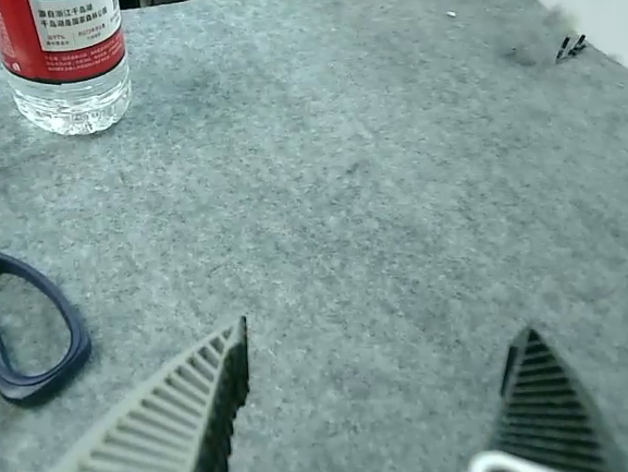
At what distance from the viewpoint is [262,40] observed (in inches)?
10.21

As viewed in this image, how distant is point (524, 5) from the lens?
34.3 centimetres

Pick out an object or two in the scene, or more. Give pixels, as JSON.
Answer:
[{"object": "clear plastic bottle", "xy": [64, 50]}]

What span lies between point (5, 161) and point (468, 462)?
19.9cm

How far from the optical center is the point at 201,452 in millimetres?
81

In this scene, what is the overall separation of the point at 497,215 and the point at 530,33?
165 mm

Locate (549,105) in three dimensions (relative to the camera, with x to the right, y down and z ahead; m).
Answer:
(0.133, -0.074, 0.289)

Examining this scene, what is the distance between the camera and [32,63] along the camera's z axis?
0.581 feet

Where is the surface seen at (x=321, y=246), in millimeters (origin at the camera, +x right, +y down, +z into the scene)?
(3, 4, 199)

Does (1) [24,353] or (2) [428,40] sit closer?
(1) [24,353]

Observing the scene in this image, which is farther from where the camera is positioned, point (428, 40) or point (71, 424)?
point (428, 40)

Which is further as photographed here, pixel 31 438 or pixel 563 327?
pixel 563 327

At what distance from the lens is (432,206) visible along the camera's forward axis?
0.737ft

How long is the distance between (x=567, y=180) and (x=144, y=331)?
0.702ft

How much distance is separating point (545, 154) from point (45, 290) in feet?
0.788

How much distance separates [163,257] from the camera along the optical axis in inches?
7.12

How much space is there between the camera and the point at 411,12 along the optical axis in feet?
1.001

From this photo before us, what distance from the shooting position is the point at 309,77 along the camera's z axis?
25.4 centimetres
